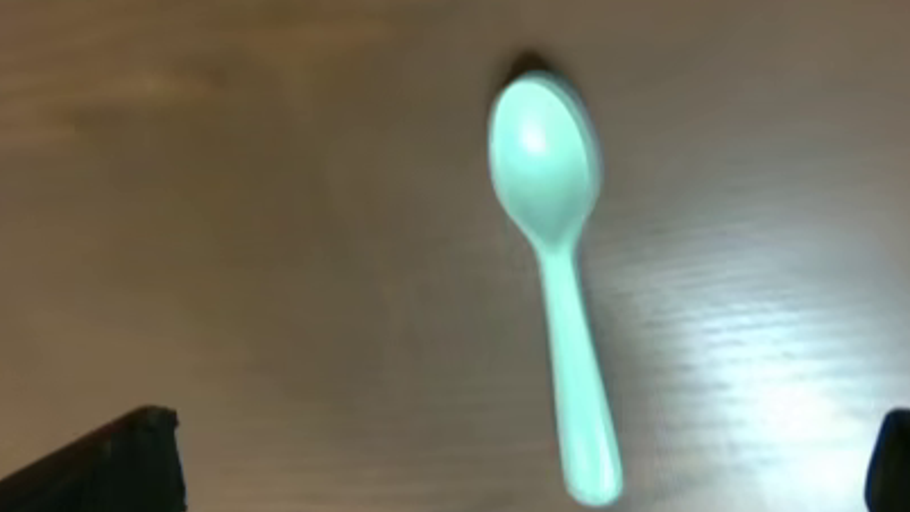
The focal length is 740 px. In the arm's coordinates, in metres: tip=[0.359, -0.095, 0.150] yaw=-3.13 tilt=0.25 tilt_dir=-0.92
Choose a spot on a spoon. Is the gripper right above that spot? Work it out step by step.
Spoon: pixel (542, 134)
Going straight down, the gripper lands at: (581, 178)
Gap right in the image ~ -0.013 m
Gap up in the image ~ 0.014 m
Image right, in the arm's axes = (cos(yaw), sin(yaw)) = (cos(-3.13), sin(-3.13)) = (-1.000, -0.012)
Image up, in the arm's axes = (-sin(yaw), cos(yaw)) = (0.012, -1.000)
Move = gap right * image right + gap up * image up = -0.013 * (-1.000, -0.012) + 0.014 * (0.012, -1.000) = (0.013, -0.014) m
New position = tip + move = (0.359, -0.095) + (0.013, -0.014) = (0.372, -0.109) m
Length of the move = sqrt(0.013**2 + (-0.014)**2) = 0.019 m
Lined up (within 0.02 m)? 0.019 < 0.02, so yes
